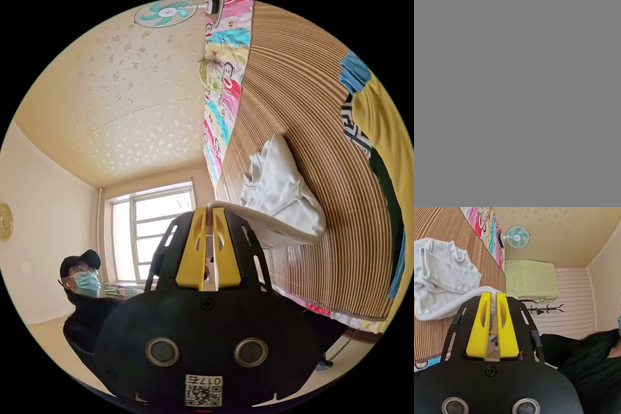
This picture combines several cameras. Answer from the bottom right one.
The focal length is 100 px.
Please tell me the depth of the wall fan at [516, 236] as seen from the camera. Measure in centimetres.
120.9 cm
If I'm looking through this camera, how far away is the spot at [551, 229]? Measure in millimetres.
1265 mm
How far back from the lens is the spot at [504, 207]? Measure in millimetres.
846 mm
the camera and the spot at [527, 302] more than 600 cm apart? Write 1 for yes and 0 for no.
0
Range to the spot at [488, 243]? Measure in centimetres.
87.4 cm
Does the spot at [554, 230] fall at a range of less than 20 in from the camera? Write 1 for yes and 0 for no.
0
